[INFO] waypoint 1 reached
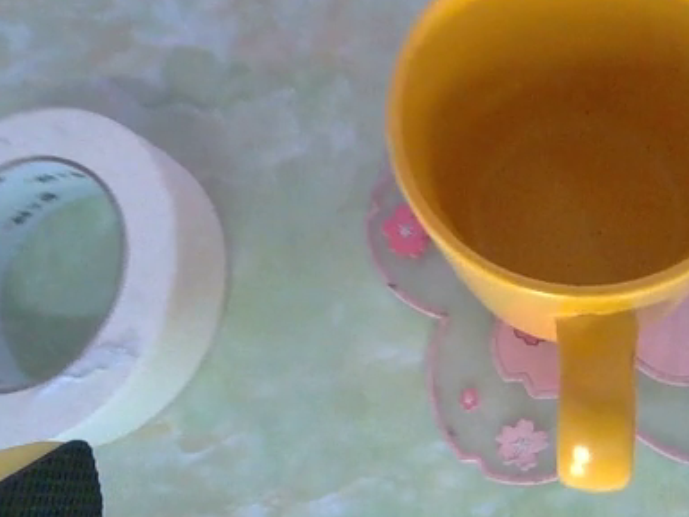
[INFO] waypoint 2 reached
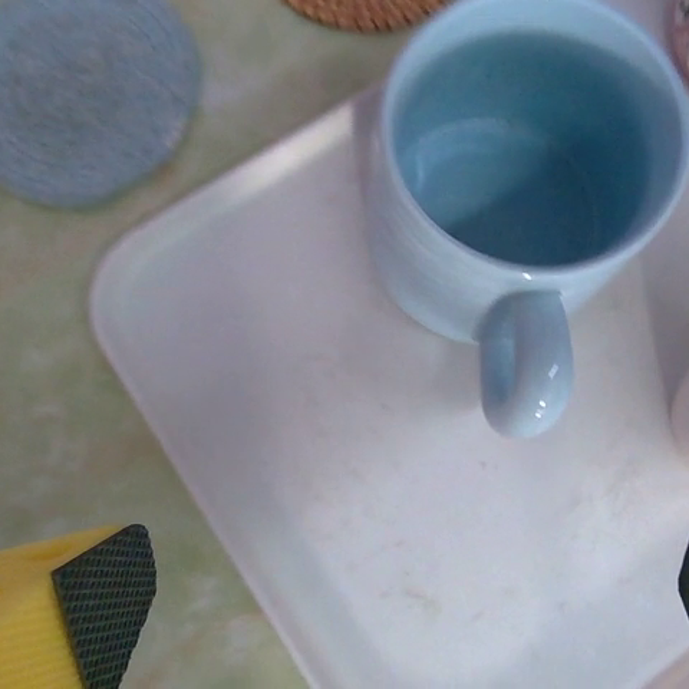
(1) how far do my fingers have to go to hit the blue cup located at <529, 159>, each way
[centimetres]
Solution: Right by 4.7 cm, up by 2.4 cm, forward by 17.8 cm
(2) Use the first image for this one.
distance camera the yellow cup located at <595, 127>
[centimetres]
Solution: 23.6 cm
